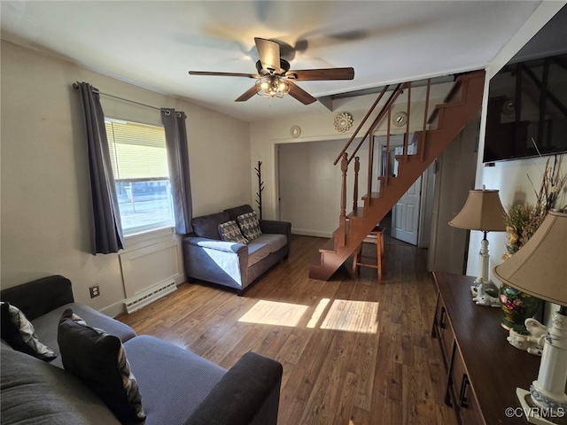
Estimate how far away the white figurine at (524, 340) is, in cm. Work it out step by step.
Edge pixels: (509, 329), (544, 344)
True size: about 16.9 cm
Apparent size = sqrt((544 - 509)^2 + (344 - 329)^2) = 38 px
Focal length: about 230 px
Distance = focal length * true size / apparent size = 230 * 16.9 / 38 = 102.3 cm
